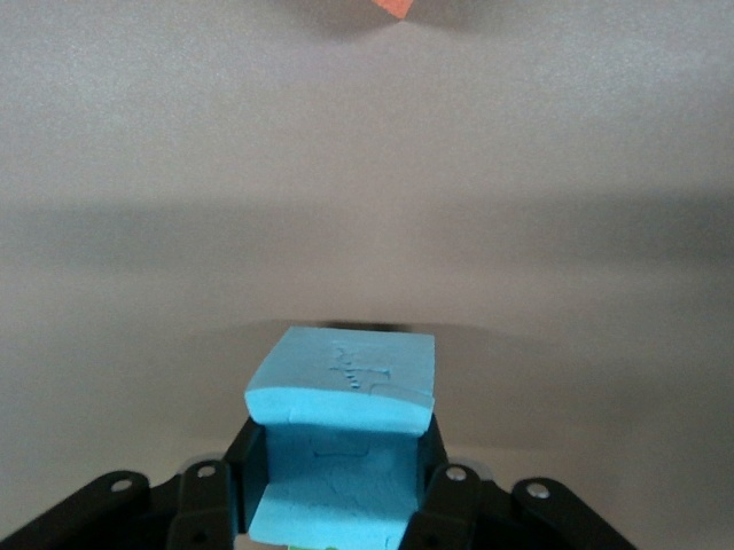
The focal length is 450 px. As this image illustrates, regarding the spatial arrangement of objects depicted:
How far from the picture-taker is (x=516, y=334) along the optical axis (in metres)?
0.207

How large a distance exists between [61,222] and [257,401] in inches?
5.63

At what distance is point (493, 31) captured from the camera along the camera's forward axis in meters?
0.170

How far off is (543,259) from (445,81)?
8.6 centimetres

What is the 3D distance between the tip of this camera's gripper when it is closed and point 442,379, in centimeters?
7.0

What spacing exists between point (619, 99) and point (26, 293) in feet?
0.927

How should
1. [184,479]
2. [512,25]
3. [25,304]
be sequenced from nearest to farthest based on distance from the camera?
[184,479] < [512,25] < [25,304]

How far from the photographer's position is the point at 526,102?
17.7 cm

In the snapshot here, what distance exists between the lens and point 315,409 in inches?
5.34

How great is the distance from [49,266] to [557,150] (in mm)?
238

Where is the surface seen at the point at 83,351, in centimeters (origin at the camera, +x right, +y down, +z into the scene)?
(-14.7, 3.6, 22.5)

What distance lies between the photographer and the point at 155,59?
18.0cm

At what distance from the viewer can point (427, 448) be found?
0.131 metres

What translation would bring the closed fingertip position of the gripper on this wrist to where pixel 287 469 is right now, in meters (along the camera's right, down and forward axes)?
(-0.016, -0.001, -0.022)

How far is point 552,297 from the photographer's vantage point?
201mm

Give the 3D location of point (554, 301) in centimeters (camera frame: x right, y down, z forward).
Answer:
(8.4, 1.0, 20.1)

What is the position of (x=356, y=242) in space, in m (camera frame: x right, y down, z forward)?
(-0.006, -0.017, 0.199)

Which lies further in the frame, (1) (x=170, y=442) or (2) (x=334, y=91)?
(1) (x=170, y=442)

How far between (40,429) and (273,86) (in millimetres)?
222

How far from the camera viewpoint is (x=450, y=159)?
0.186m

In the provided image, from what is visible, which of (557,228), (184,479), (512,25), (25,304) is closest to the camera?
(184,479)

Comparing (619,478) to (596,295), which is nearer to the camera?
(596,295)

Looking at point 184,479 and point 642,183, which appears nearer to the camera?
point 184,479

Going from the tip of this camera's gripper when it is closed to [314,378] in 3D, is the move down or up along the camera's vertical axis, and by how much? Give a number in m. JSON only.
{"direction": "up", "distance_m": 0.031}

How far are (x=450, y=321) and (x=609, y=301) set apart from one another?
0.072 meters

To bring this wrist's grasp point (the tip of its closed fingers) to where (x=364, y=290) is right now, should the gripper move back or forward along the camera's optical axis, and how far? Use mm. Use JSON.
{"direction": "forward", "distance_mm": 41}

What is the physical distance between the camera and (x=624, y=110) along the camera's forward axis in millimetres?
176
